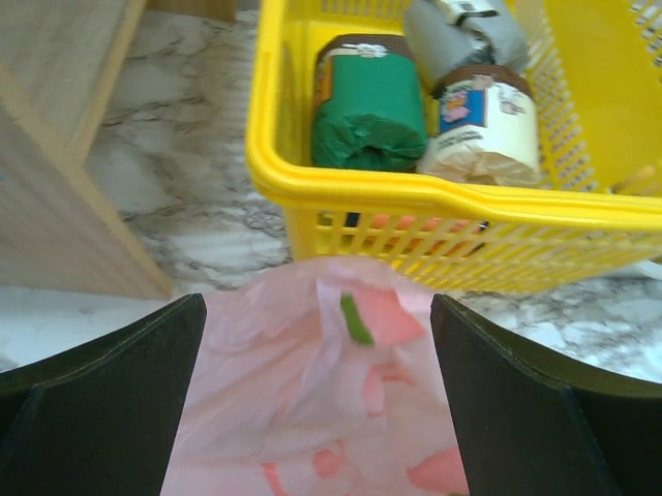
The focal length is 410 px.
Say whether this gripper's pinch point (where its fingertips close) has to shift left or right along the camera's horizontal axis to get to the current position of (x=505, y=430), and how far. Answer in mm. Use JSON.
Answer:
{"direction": "right", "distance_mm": 44}

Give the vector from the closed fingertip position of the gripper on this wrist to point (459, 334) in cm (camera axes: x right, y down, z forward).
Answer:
(4.3, 0.5, -3.0)

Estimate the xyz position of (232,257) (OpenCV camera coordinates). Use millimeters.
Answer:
(-102, 5, 408)

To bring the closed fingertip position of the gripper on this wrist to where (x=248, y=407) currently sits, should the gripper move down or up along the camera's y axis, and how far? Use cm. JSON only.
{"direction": "down", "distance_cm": 8.7}

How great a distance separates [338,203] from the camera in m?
0.184

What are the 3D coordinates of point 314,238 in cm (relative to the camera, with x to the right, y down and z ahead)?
(-1.2, -1.0, 26.4)

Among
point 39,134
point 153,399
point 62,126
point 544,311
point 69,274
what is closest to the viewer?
point 153,399

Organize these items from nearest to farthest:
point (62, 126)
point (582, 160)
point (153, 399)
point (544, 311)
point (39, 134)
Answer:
point (153, 399), point (39, 134), point (62, 126), point (582, 160), point (544, 311)

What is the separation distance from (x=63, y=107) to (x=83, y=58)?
0.035 metres

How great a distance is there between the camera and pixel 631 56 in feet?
1.099

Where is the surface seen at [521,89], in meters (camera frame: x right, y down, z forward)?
(0.188, -0.164, 0.401)

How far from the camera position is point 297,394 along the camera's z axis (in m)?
0.267

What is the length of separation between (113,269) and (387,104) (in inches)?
10.70

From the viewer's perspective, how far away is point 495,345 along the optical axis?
9.4cm

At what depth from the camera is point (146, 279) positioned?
1.094 ft

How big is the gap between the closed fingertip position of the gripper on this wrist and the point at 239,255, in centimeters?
27.6

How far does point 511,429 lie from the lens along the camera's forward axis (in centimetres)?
8.4

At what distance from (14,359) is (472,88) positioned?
0.486m

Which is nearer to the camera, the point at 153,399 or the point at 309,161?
the point at 153,399

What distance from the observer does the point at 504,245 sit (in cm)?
27.3

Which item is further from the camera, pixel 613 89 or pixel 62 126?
pixel 613 89

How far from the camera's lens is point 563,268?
325 millimetres

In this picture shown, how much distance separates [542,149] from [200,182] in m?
0.370

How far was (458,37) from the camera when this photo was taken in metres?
0.433

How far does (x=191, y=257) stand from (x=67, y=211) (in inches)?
7.05

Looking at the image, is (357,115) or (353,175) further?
(357,115)
